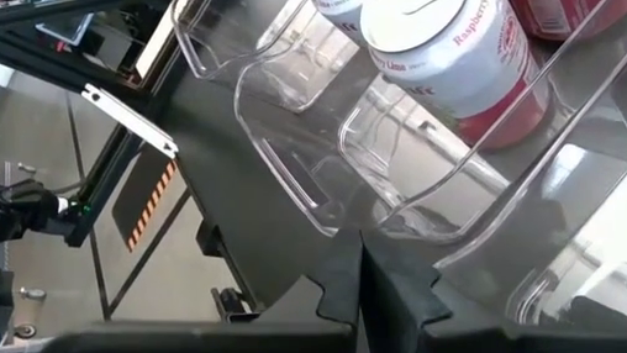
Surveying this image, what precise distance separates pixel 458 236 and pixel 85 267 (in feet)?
9.84

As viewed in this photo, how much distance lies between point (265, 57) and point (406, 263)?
428mm

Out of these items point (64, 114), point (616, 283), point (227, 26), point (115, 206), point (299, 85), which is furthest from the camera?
point (64, 114)

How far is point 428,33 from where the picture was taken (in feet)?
0.55

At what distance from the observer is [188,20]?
603mm

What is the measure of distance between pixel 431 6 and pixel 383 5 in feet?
0.09

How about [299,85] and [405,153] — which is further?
[299,85]

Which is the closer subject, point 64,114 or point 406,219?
point 406,219

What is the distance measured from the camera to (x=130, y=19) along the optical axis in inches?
103.32

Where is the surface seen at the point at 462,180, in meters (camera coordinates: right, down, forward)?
(0.102, 0.003, 0.271)

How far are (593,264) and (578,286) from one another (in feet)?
0.05

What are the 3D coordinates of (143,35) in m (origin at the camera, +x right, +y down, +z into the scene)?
(-1.150, -0.959, 2.704)

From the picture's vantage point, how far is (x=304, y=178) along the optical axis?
0.26m

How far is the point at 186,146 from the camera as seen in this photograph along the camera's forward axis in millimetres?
536

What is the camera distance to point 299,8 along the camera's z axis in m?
0.45

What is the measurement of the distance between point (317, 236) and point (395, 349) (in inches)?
10.72

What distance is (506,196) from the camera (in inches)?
9.77

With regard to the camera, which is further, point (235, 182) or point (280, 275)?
point (235, 182)

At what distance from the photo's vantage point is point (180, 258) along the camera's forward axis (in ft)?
6.44

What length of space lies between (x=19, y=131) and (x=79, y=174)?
2333 millimetres

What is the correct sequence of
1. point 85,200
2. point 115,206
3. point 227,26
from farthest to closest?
point 115,206 > point 85,200 > point 227,26

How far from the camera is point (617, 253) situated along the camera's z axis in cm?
20.5

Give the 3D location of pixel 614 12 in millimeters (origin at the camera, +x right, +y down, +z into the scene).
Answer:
(170, -92, 219)
